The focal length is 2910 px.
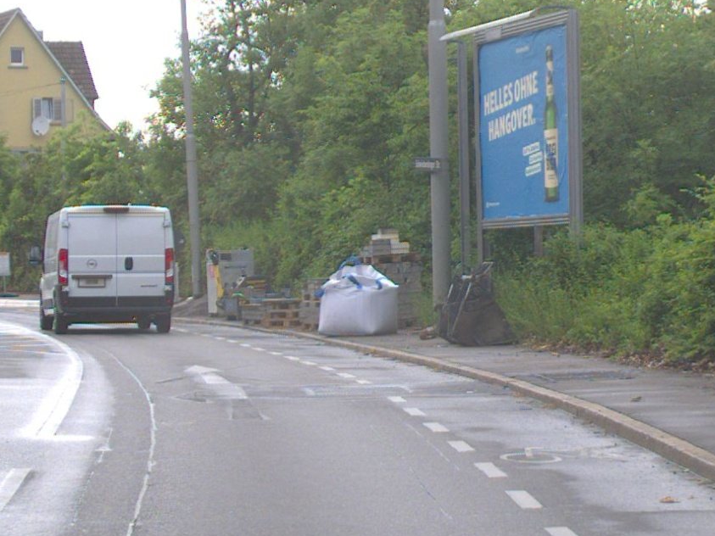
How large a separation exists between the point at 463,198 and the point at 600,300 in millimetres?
9288

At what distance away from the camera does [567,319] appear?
118 feet

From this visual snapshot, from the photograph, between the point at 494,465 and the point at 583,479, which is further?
the point at 494,465

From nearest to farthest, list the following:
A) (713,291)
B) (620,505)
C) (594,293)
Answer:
1. (620,505)
2. (713,291)
3. (594,293)

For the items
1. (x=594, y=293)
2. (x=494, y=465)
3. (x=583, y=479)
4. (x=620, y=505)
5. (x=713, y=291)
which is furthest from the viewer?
(x=594, y=293)

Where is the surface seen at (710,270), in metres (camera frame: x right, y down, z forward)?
(3.47, 0.03, 28.50)

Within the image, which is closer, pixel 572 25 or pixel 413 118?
pixel 572 25

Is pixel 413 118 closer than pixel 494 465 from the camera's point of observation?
No

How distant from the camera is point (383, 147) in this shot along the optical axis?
199ft

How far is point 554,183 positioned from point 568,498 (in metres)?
24.3

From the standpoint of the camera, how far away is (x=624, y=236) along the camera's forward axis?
36.9 meters

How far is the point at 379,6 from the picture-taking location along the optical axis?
238ft

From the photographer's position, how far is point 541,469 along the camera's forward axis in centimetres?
1799

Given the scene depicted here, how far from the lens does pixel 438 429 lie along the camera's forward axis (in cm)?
2141

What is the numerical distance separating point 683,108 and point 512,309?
5310 millimetres

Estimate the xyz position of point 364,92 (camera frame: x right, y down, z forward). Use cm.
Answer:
(14, -364, 6067)

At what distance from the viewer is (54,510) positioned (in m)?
15.7

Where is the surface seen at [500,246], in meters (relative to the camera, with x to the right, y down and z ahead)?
(2.09, -0.32, 42.51)

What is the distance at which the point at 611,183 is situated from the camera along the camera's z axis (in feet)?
126

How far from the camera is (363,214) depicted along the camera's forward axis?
5573cm

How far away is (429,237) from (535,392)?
74.2 feet

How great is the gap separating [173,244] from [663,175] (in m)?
12.4

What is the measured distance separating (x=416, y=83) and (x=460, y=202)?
17.2m
